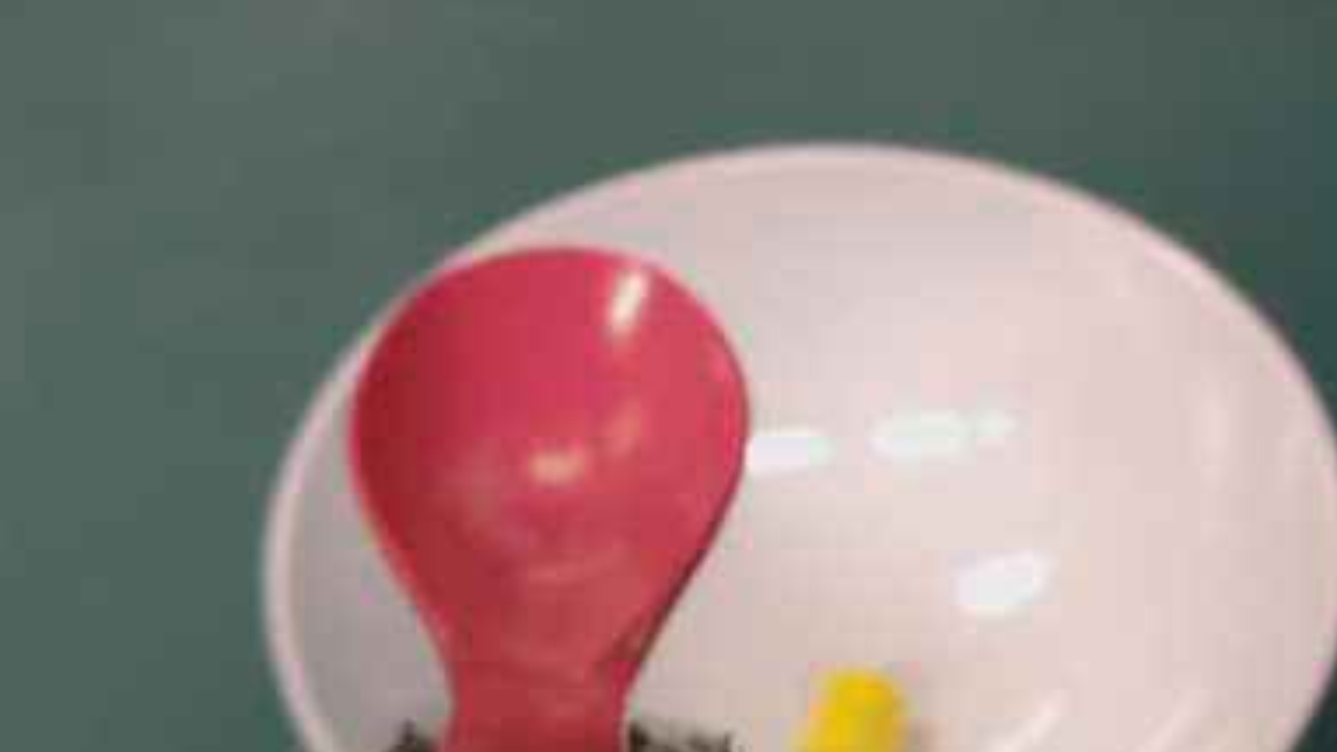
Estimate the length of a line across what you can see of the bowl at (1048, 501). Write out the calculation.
True size ≈ 10.1 cm
Edge pixels: (733, 738), (1059, 188)
Size in pixels = sqrt((1059 - 733)^2 + (738 - 188)^2) = 639 px
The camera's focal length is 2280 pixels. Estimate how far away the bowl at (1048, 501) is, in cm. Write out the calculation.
Depth = focal length * true size / size in pixels = 2280 * 10.1 / 639 = 36.0 cm
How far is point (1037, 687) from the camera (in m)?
0.359
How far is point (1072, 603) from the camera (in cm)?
36.2
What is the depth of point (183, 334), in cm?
45.2
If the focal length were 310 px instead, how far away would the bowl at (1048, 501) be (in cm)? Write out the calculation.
Depth = focal length * true size / size in pixels = 310 * 10.1 / 639 = 4.9 cm
